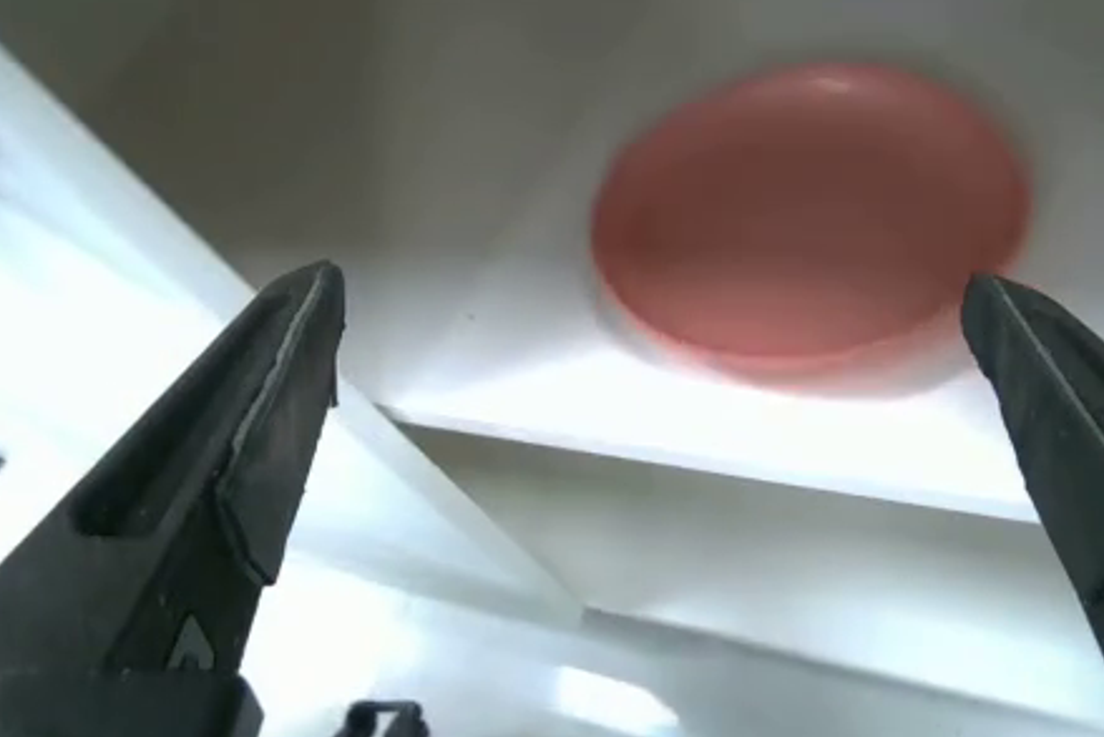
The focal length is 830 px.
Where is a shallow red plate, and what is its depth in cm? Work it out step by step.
Position in the image: (811, 205)
Edges: (603, 277), (1015, 156)
Apparent size = sqrt((1015 - 603)**2 + (277 - 156)**2) = 429 px
True size ~ 18.3 cm
Depth = focal length * true size / apparent size = 830 * 18.3 / 429 = 35.4 cm
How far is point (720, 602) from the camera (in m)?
0.570
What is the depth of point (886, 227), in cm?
35.7
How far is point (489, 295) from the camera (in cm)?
41.8
